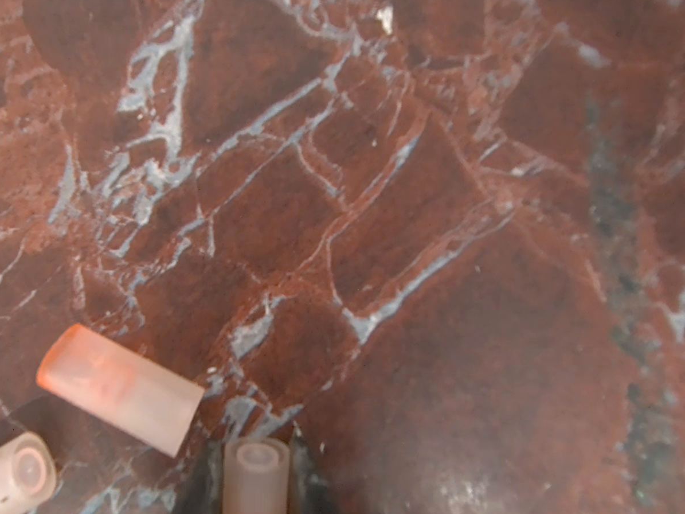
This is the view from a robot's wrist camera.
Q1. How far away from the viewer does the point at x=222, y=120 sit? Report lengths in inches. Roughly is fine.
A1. 4

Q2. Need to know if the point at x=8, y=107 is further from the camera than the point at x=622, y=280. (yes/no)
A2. no

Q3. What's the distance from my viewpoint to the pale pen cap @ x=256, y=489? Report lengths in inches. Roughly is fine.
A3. 4

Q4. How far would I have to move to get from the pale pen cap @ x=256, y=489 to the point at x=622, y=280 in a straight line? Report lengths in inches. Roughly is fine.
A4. 4

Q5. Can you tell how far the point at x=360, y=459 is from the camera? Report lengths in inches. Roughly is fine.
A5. 4

